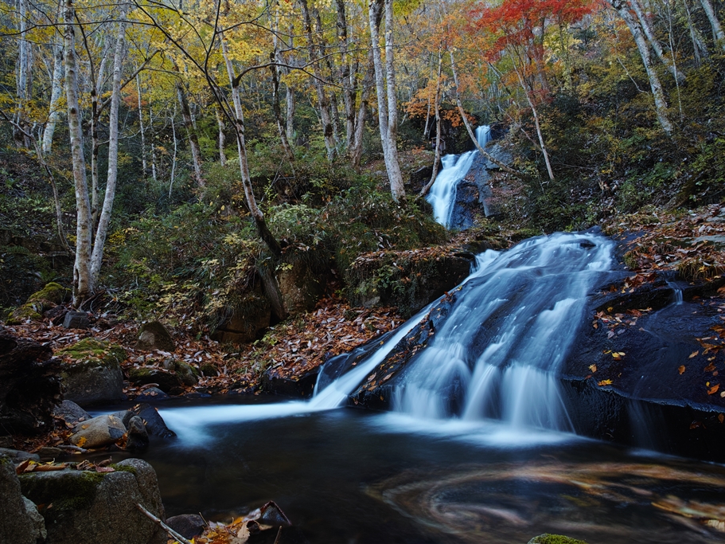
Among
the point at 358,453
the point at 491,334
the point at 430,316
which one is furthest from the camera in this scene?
the point at 430,316

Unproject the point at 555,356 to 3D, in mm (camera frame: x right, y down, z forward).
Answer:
(2350, 1026, 5337)

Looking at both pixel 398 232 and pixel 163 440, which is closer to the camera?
pixel 163 440

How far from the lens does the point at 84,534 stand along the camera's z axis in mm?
2259

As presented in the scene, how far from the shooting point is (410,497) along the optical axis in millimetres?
3485

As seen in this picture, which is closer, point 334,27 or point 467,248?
point 467,248

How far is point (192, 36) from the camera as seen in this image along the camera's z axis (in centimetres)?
1816

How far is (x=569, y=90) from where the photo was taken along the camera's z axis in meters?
20.2

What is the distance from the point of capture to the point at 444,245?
10709 mm

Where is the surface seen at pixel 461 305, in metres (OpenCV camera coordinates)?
(1.76, 0.59, 7.76)

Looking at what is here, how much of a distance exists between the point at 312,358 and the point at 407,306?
2154 mm

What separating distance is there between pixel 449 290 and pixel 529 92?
14521 mm

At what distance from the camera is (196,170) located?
1765cm

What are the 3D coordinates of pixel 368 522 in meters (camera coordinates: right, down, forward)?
(0.04, 1.78, 3.11)

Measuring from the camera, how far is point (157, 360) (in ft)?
27.0

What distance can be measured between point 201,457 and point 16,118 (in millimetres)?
19092

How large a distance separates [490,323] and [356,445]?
302 centimetres

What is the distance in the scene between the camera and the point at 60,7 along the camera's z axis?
10.5 meters

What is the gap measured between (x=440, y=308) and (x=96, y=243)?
8.91 metres

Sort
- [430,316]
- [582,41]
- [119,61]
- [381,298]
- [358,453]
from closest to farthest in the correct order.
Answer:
[358,453] → [430,316] → [381,298] → [119,61] → [582,41]

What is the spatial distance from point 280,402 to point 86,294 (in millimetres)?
6521

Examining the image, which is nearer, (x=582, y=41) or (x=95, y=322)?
(x=95, y=322)

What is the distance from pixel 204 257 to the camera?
11.5m
